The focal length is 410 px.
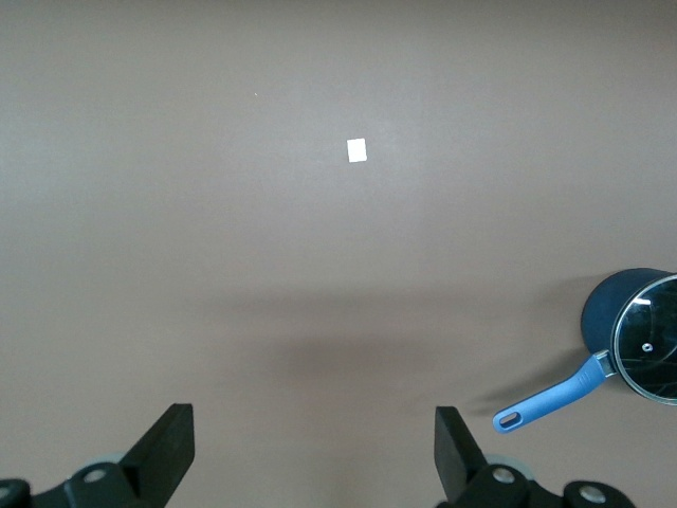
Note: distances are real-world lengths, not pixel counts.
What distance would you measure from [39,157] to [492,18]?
2.183 feet

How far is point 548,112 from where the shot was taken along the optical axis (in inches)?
22.01

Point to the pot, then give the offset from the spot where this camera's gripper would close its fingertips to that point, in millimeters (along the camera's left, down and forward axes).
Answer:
(623, 318), offset (-359, 11, 338)

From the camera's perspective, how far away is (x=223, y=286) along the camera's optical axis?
0.604 meters

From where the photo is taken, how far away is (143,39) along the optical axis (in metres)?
0.565

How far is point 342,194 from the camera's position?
582mm

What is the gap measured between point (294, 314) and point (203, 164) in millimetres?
253

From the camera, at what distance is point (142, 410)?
0.631 m

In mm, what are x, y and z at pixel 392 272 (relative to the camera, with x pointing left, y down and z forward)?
(-74, 20, 593)

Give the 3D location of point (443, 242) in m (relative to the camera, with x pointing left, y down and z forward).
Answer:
(-0.145, -0.022, 0.586)

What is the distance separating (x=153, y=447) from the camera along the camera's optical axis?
119 mm

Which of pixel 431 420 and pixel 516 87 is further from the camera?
pixel 431 420

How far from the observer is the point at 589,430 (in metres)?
0.611

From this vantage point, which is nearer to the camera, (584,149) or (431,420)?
(584,149)

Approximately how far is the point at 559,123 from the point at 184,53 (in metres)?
0.527

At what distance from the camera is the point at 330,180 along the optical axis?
0.580 meters

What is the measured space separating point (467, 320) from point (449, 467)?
0.489 meters
